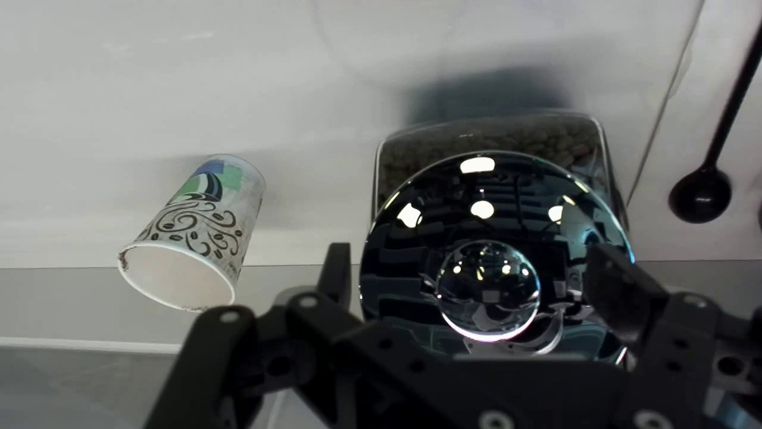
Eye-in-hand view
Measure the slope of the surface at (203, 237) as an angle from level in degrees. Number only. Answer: 83
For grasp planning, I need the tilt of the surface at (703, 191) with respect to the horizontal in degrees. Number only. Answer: 28
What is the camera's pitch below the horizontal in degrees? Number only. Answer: 43
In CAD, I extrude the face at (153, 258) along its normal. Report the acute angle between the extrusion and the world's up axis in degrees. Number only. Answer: 41
